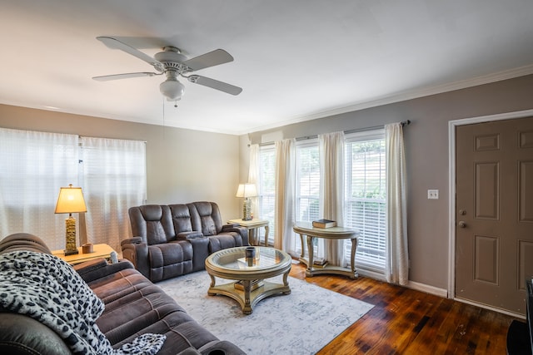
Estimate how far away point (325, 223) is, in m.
3.80
